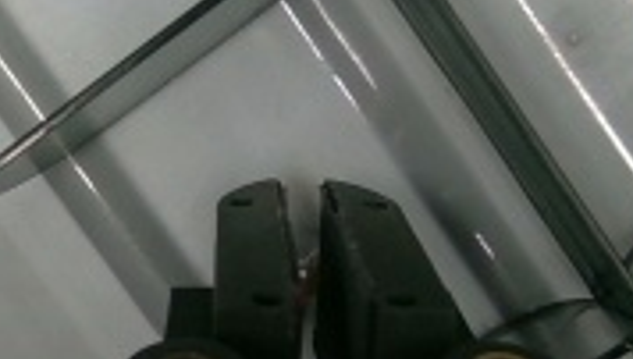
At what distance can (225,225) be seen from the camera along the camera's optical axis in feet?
0.28

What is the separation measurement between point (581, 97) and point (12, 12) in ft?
0.26

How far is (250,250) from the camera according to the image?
8.1 centimetres

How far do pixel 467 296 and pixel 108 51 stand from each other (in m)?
0.06

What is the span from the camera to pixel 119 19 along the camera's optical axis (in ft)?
0.35

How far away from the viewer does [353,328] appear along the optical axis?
0.07 metres

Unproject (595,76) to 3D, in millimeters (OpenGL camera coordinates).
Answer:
(37, 14, -110)

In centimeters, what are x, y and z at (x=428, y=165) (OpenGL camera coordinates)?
(1.5, 0.2, -11.1)

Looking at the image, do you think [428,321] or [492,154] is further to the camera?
[492,154]

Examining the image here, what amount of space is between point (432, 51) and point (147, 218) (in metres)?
0.05

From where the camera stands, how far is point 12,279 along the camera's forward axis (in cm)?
11.1

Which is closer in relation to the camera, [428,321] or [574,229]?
[428,321]

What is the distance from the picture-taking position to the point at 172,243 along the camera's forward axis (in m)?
0.11

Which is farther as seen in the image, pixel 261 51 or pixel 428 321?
pixel 261 51

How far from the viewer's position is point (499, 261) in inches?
4.42

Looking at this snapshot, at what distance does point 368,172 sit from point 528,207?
0.075ft

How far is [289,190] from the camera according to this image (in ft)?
0.36

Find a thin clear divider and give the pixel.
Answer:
(144, 62)
